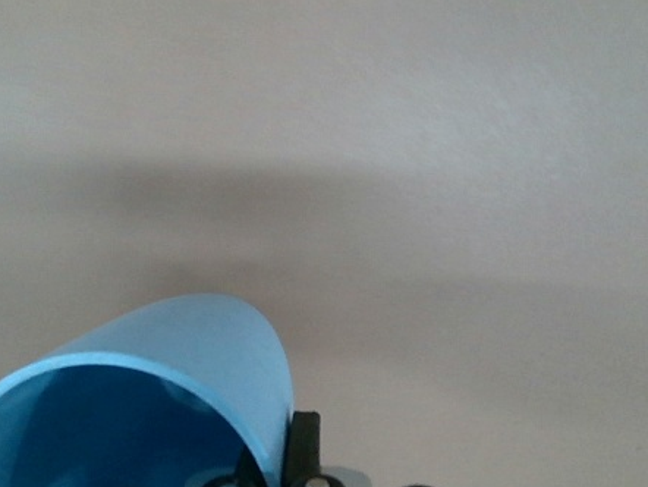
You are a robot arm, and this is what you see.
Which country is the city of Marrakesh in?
Morocco
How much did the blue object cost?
I can't tell its price from the photo.
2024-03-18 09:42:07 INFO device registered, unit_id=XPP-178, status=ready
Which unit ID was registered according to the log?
XPP-178
Based on this photo, what's the distance between point (566,295) and the cup @ (131,409) (cm)? Digits only.
24.6
Give the range difference of point (566,295) relative to point (140,464). Report lengths in cm. Digits only.
13.3
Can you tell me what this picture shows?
A blue cup tipped on its side is at the lower left, next to black gripper parts, over a plain beige-grey surface.
Estimate the camera's range to point (389,214). Report lengths in cm. Digits only.
32.6
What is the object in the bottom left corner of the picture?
A blue cup
I'd like the distance from the camera to the cup @ (131,409). Report lengths in cm. Digits only.
20.0
